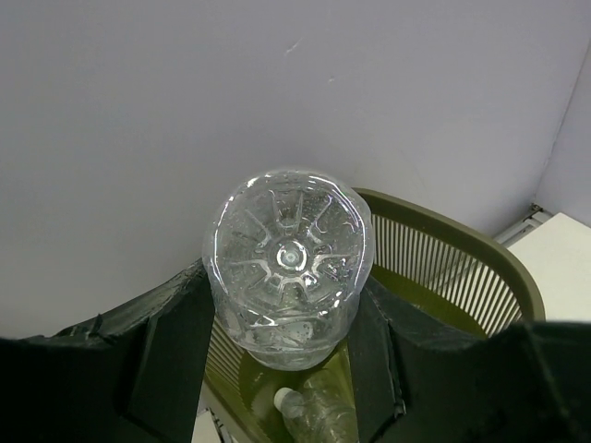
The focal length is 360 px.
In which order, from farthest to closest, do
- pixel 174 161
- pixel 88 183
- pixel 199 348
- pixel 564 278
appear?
pixel 564 278 > pixel 174 161 > pixel 88 183 > pixel 199 348

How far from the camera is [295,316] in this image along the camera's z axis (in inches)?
4.93

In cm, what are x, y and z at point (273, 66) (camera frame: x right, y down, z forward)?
(-1.8, -13.4, 30.6)

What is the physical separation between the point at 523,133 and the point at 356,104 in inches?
13.44

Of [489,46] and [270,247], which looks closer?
[270,247]

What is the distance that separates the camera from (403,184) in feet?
1.57

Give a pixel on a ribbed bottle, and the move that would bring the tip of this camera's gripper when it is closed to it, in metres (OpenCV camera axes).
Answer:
[288, 263], offset (0.003, -0.002, -0.015)

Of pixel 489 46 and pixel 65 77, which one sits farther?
pixel 489 46

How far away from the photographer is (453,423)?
53mm

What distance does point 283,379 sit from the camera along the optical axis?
469mm

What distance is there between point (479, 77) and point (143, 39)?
1.247 ft

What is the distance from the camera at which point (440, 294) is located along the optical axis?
0.39 m

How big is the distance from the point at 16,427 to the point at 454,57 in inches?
18.17

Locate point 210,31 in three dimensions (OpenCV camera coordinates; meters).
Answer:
(-0.064, -0.144, 0.268)

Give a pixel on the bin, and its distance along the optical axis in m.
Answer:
[466,247], 0.328 m

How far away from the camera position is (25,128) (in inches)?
9.68

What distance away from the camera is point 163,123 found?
28.9 cm

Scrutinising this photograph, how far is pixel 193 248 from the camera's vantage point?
0.37 m

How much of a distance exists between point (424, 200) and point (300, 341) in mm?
445
